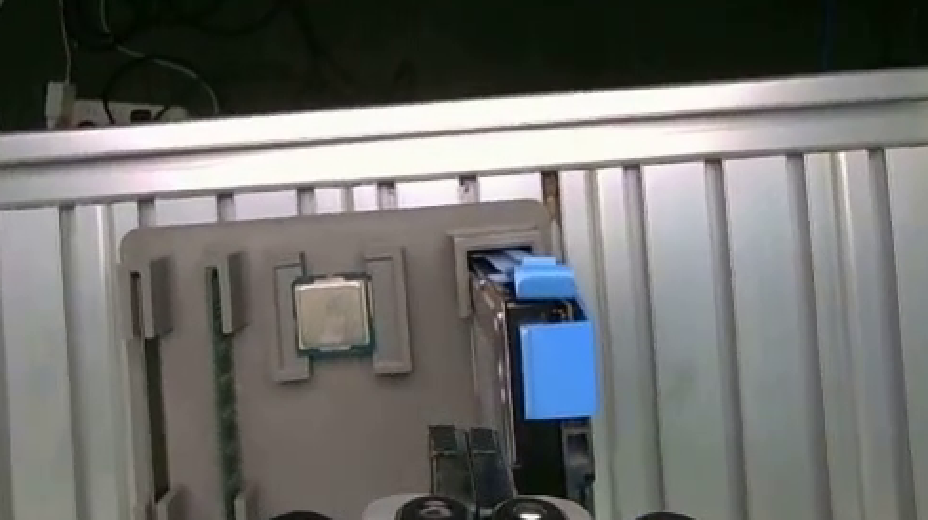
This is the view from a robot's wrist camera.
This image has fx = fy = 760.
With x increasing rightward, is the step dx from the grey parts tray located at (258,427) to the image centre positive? yes
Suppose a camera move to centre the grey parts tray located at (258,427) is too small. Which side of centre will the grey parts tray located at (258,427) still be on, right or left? left
